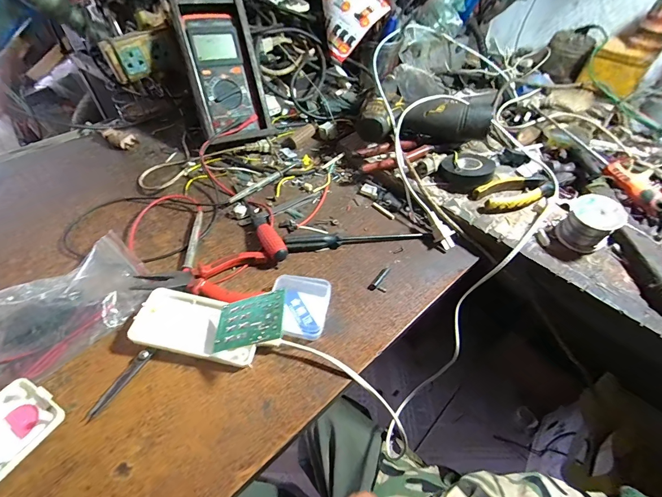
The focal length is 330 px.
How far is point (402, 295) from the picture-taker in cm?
39.8

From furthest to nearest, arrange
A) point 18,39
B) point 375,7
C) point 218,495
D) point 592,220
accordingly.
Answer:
point 18,39 > point 375,7 > point 592,220 > point 218,495

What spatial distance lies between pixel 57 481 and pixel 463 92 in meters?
0.74

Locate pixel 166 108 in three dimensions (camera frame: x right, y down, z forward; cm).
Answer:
(-30.4, -25.9, 60.1)

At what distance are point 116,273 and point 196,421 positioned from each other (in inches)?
7.88

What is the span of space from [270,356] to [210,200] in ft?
0.85

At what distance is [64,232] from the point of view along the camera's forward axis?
16.80 inches

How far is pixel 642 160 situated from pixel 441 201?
14.84 inches

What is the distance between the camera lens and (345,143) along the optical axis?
0.55 meters

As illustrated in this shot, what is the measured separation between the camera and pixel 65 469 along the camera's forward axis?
27.0 cm

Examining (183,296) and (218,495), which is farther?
(183,296)

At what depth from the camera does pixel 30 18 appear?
1.39 meters

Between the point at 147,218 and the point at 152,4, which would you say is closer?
the point at 147,218

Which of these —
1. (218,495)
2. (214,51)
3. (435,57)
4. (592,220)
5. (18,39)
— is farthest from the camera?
(18,39)

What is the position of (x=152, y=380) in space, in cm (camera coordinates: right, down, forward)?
(-17.4, 12.9, 31.8)

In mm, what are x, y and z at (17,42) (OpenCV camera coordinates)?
(-1370, -901, 1422)

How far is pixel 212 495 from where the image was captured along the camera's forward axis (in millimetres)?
266

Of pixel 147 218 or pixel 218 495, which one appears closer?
pixel 218 495

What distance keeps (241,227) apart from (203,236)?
0.05 metres

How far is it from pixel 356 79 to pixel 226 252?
515 mm

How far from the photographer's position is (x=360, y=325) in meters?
0.37

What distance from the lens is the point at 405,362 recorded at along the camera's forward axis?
116.8 cm

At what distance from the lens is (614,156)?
554 mm
